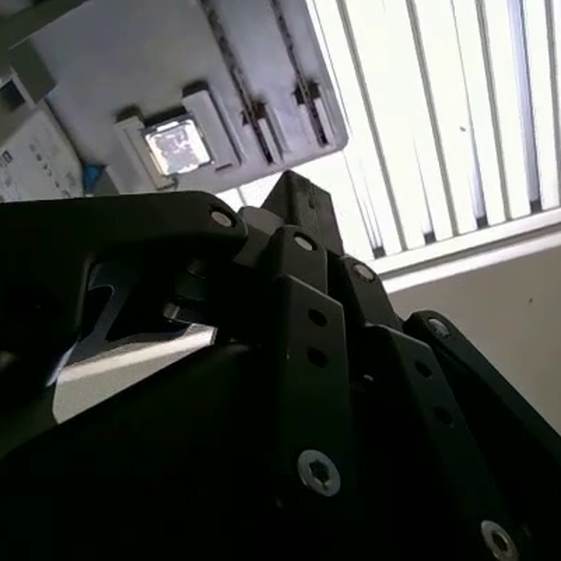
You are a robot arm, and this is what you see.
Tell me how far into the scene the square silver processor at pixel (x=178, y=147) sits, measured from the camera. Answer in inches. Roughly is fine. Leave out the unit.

14

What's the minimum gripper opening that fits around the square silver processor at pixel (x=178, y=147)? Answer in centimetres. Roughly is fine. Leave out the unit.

4

